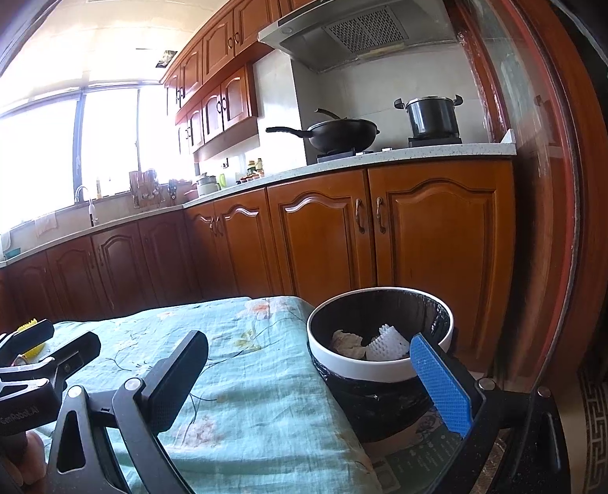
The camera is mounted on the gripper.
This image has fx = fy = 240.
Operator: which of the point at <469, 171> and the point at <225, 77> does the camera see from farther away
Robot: I'd go with the point at <225, 77>.
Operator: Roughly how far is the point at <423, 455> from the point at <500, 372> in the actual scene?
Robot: Just about 23.9 inches.
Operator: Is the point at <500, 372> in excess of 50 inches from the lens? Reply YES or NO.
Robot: NO
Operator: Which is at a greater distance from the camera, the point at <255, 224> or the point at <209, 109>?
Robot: The farther one is the point at <209, 109>.
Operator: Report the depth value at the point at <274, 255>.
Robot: Depth: 42.1 inches.
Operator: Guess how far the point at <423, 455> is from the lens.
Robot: Approximately 9.6 inches.
